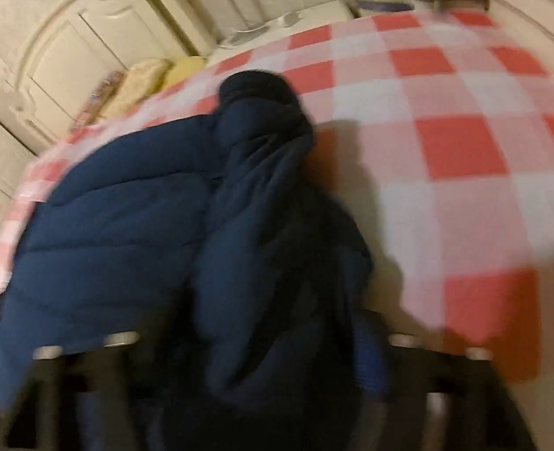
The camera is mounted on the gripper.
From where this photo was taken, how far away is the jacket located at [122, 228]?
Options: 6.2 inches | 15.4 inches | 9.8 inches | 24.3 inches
6.2 inches
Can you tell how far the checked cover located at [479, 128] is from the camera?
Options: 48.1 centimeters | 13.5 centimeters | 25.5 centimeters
13.5 centimeters
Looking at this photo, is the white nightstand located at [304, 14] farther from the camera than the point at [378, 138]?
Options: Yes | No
Yes
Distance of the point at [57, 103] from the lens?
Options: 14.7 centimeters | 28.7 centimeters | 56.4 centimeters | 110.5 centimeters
110.5 centimeters
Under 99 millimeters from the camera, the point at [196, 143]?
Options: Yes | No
No
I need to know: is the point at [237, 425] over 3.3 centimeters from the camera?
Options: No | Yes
Yes
